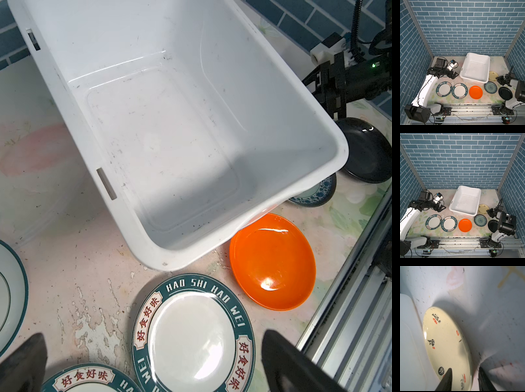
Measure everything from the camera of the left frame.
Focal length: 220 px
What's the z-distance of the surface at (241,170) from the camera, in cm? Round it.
45 cm
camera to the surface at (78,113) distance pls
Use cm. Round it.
23 cm
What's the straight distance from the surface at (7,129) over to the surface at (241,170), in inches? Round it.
17 in
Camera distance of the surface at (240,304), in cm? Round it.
35 cm
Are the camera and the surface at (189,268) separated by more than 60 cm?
nope
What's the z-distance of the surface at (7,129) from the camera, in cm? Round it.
34 cm
